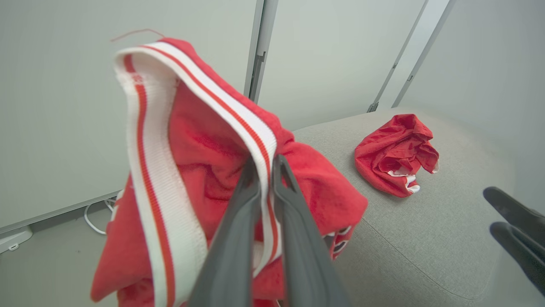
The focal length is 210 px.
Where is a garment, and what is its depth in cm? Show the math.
Position in the image: (394, 155)
Edge pixels: (371, 184), (427, 128)
Apparent size = sqrt((427 - 371)**2 + (184 - 128)**2) = 79 px
Actual size ~ 16.2 cm
Depth = focal length * actual size / apparent size = 210 * 16.2 / 79 = 43.1 cm
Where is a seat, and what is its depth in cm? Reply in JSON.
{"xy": [425, 230], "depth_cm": 38.7}
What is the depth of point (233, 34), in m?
0.60
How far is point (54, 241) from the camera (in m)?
0.55
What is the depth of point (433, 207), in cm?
43.6
